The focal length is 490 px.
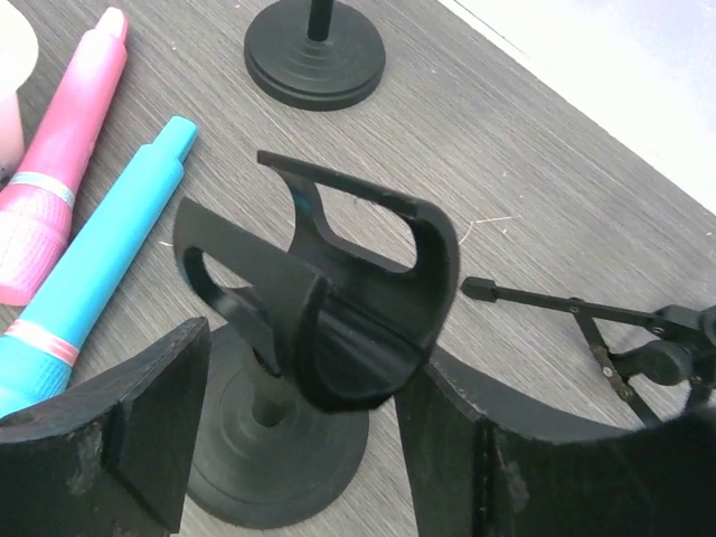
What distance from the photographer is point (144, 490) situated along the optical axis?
89 mm

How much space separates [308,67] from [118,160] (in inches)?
6.04

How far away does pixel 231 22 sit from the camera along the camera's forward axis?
38.9 centimetres

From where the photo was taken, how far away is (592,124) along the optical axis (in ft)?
1.362

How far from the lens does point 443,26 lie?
0.435 m

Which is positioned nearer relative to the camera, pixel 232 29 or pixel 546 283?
pixel 546 283

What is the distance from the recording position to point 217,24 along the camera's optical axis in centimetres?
38.5

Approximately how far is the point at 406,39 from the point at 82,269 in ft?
1.056

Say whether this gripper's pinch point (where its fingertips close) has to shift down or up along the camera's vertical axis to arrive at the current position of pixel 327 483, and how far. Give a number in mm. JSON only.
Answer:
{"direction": "down", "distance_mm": 89}

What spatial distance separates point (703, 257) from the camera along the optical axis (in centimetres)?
37.6

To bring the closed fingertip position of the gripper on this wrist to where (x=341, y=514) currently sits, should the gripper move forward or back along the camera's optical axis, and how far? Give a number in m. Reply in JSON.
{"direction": "forward", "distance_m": 0.104}

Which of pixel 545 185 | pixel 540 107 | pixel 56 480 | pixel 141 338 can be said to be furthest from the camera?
pixel 540 107

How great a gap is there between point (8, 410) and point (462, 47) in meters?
0.420

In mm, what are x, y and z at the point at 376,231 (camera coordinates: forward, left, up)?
(331, -12, 25)

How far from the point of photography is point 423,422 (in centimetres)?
10.9

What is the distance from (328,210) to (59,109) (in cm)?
18.2

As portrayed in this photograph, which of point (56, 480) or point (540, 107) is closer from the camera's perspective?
point (56, 480)

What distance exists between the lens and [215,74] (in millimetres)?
363

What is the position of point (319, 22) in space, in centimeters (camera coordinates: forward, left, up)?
(35.5, 2.9, 18.0)

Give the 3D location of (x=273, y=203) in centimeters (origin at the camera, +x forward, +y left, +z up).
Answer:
(32.4, 5.8, 4.4)

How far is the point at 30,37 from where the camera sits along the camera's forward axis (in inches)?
8.56

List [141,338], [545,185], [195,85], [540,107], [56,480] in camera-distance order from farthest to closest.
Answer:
[540,107] → [545,185] → [195,85] → [141,338] → [56,480]

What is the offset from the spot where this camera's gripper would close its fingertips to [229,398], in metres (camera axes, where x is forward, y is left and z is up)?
(0.099, 0.048, -0.048)

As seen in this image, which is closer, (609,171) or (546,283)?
(546,283)

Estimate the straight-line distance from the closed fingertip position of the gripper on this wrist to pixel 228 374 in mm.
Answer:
122

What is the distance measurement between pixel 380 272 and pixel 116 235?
21.4 cm

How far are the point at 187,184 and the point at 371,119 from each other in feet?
0.486
